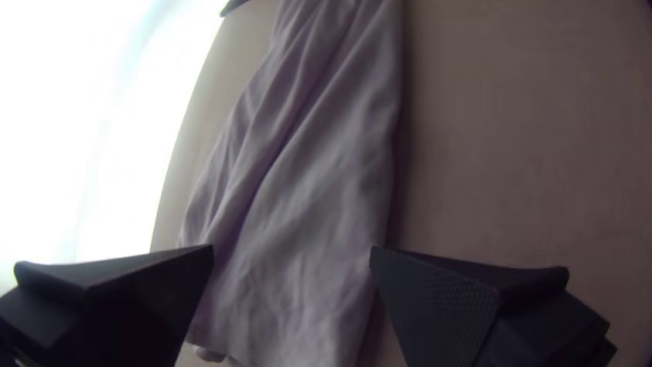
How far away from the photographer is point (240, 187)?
201mm

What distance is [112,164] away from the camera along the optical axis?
1.350 ft

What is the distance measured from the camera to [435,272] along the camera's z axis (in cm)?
6.8

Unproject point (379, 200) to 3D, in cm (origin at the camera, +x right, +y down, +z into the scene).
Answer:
(3.2, 1.0, 15.5)

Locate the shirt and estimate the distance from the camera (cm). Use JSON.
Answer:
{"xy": [317, 194], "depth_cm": 17.1}

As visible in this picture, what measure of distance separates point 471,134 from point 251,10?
0.46 meters

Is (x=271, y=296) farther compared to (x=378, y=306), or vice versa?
(x=271, y=296)

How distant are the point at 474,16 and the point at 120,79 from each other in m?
0.63

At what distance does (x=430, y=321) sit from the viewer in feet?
0.22

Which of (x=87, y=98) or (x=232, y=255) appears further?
(x=87, y=98)

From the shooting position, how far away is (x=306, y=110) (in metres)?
0.20

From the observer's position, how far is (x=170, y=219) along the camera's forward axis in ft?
1.10

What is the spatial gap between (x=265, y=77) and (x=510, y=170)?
0.684 feet

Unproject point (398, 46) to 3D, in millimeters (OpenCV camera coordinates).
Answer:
(60, -106, 186)

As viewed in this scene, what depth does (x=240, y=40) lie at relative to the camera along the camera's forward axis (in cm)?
38.4

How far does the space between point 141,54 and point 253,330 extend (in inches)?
24.55

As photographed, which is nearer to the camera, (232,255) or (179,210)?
(232,255)

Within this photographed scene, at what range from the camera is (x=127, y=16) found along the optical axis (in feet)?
1.35
